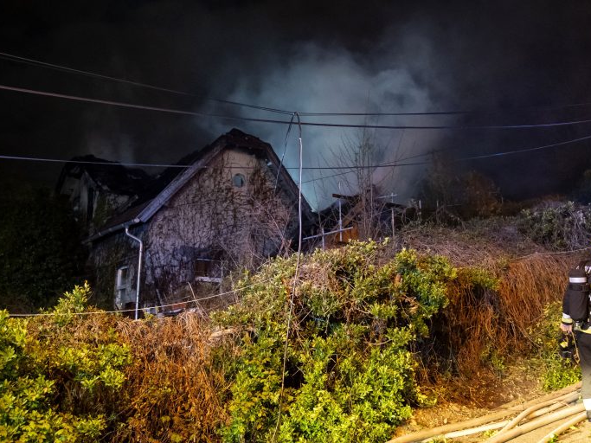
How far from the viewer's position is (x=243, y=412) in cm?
534

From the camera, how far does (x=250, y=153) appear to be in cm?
2038

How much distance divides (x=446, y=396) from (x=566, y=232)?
22.7 ft

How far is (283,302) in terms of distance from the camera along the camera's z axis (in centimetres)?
637

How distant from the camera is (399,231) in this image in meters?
11.3

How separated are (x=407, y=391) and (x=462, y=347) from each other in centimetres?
210

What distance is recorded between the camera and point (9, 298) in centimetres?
1597

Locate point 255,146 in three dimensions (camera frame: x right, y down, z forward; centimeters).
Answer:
(-151, -285, 2014)

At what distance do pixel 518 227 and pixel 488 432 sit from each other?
25.9 feet

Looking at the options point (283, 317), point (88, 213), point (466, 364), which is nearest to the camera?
point (283, 317)

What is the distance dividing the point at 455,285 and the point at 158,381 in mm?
4833

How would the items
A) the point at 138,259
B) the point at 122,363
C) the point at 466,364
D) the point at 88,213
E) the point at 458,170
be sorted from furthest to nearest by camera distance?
the point at 458,170 > the point at 88,213 > the point at 138,259 > the point at 466,364 > the point at 122,363

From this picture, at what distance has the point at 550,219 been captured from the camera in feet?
41.1

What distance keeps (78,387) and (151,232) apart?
44.8 ft

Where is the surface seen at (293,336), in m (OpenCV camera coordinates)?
(-0.02, 1.36, 6.28)

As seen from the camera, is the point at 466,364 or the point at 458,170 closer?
the point at 466,364

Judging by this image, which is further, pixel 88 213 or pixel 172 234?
pixel 88 213

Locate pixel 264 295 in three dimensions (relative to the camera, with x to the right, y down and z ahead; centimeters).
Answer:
(-39, 92, 661)

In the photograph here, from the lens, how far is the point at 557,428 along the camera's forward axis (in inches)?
211

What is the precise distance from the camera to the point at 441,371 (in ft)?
25.9

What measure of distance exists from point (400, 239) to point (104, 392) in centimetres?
694

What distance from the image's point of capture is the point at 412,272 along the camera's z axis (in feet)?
23.4

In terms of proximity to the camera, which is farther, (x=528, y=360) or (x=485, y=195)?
(x=485, y=195)
